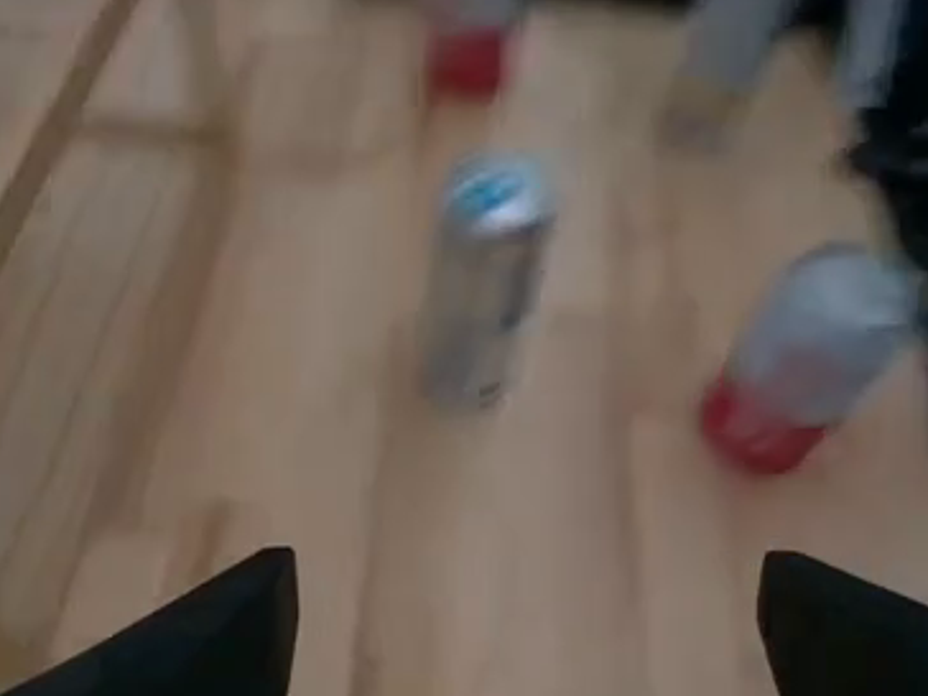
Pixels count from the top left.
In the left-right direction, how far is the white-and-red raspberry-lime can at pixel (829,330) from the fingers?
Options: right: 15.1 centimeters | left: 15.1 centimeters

right: 15.1 centimeters

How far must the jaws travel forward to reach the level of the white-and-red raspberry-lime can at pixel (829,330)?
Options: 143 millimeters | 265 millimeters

265 millimeters

